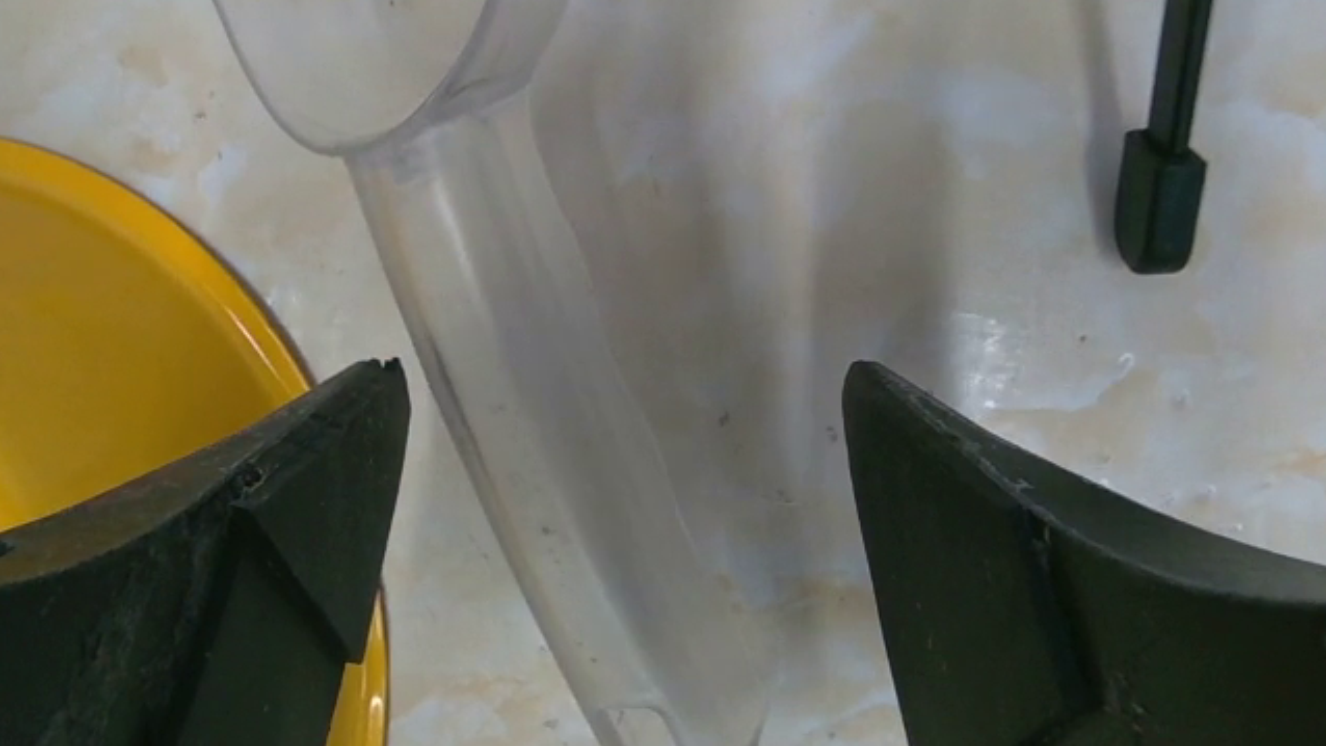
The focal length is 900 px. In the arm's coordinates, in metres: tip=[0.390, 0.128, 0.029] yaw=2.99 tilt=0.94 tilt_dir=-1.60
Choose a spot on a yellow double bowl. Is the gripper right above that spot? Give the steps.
Yellow double bowl: pixel (21, 339)
Spot straight below the gripper: (633, 375)
Offset right in the picture ≈ -0.099 m
Offset up in the picture ≈ 0.006 m
Picture right, in the arm's axes = (cos(yaw), sin(yaw)) = (cos(2.99), sin(2.99)) = (-0.989, 0.151)
Picture up, in the arm's axes = (-sin(yaw), cos(yaw)) = (-0.151, -0.989)
Move = offset right × picture right + offset up × picture up = -0.099 × (-0.989, 0.151) + 0.006 × (-0.151, -0.989) = (0.097, -0.021) m
New position = tip + move = (0.390, 0.128) + (0.097, -0.021) = (0.487, 0.107) m
Length of the move = √(0.097² + (-0.021)²) = 0.099 m
Lined up (within 0.02 m)? 0.099 ≥ 0.02, so no
